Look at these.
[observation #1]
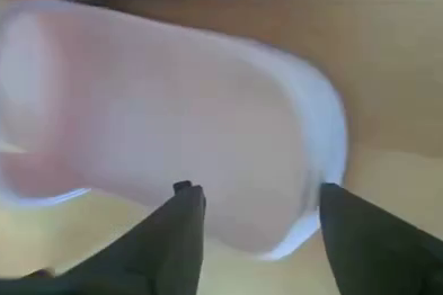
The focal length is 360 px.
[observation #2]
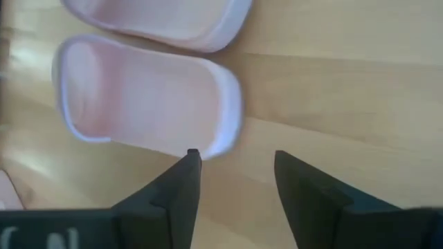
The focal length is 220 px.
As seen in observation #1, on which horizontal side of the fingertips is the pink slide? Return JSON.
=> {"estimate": "left"}
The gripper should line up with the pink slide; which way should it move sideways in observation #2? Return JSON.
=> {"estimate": "left"}
